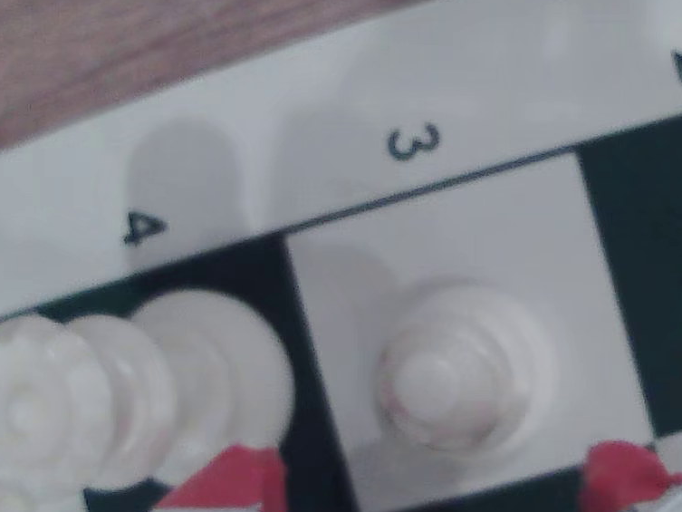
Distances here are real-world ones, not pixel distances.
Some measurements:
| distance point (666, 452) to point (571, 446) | 1.2 centimeters. |
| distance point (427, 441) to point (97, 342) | 4.2 centimeters. |
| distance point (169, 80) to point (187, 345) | 4.1 centimeters. |
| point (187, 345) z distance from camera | 12.7 centimeters. |
